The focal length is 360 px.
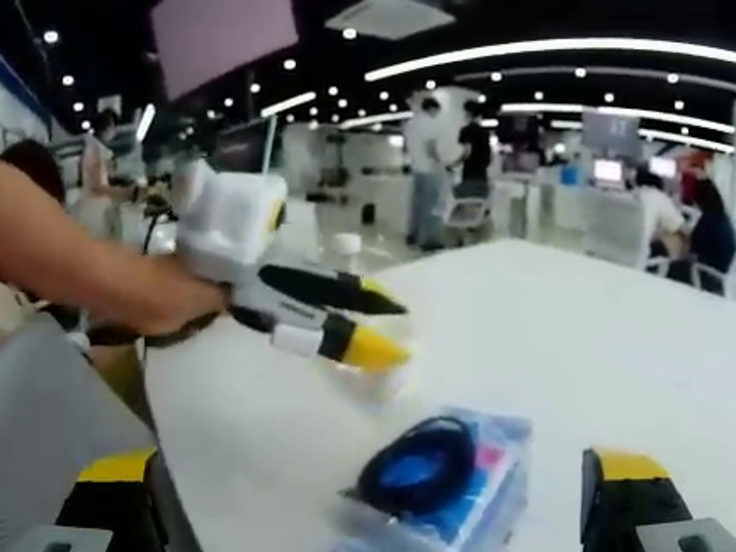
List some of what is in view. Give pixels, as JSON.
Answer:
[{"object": "counter", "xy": [702, 391]}, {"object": "blue coiled cable", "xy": [417, 467]}]

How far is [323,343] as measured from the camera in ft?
0.781

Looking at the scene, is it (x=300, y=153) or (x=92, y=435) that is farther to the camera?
(x=300, y=153)

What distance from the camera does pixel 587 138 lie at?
104.67 inches

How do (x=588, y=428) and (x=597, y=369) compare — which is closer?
(x=588, y=428)

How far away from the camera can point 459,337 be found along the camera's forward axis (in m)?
0.552

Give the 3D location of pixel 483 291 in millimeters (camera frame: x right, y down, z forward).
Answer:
(246, 31, 744)

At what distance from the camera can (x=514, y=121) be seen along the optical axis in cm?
317.0

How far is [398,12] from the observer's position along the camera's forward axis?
2.688 meters

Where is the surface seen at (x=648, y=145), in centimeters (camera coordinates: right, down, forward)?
(399.9, -196.6, 378.0)

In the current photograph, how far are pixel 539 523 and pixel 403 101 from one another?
18.619 ft

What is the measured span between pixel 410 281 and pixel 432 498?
2.020 ft

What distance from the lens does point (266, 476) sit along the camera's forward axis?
294 mm

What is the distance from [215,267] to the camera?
0.228 m

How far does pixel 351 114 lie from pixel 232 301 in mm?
5462

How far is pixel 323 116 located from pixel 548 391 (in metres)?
5.404

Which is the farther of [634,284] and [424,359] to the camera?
[634,284]

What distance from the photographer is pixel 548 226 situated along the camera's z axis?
4.476m
